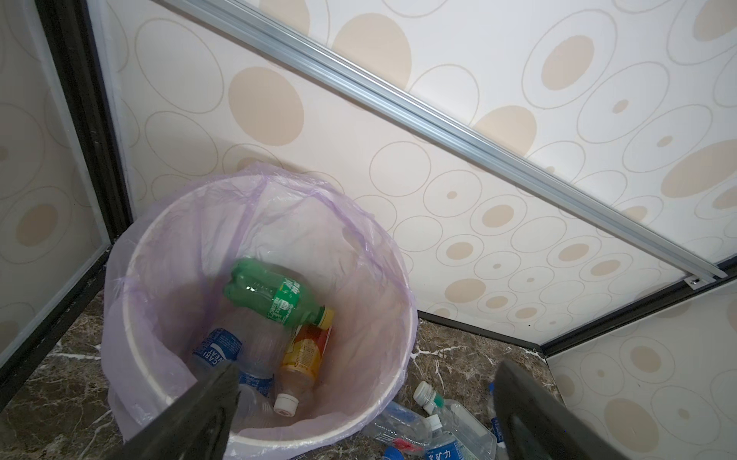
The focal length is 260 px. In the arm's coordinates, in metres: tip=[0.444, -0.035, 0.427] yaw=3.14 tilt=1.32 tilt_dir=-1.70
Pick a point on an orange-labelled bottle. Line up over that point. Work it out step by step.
Orange-labelled bottle: pixel (305, 350)
Where the gripper would land: (284, 445)
Offset right in the image ≈ 0.045 m
Offset up in the image ≈ 0.137 m
Image right, in the arm's axes = (cos(yaw), sin(yaw)) = (cos(3.14), sin(3.14)) = (-1.000, 0.002)
Image up, in the arm's axes = (-sin(yaw), cos(yaw)) = (-0.002, -1.000)
Move = offset right · image right + offset up · image up = 0.045 · (-1.000, 0.002) + 0.137 · (-0.002, -1.000) = (-0.045, -0.137) m
Goal = tip + move = (0.444, -0.035) + (-0.045, -0.137) = (0.399, -0.172) m
Distance to move = √((-0.045)² + (-0.137)²) = 0.144 m
Lined up before the move (within 0.02 m)? 0.144 ≥ 0.02, so no
